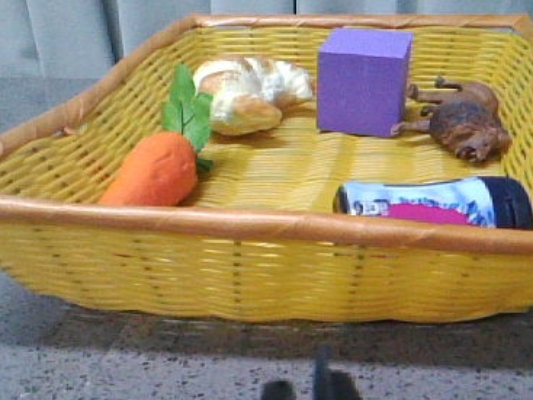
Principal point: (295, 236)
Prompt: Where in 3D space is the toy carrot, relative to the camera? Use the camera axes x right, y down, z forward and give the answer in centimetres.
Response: (-7.5, -3.4, 38.5)

